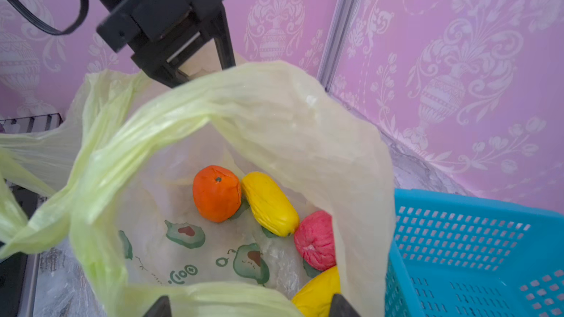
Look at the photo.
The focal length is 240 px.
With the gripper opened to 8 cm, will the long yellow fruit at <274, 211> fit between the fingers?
yep
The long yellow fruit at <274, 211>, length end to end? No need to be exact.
roughly 11 cm
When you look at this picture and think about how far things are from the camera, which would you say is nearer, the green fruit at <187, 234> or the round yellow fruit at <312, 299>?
the round yellow fruit
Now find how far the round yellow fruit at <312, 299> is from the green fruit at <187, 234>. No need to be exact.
roughly 19 cm
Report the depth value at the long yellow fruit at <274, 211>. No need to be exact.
roughly 34 cm
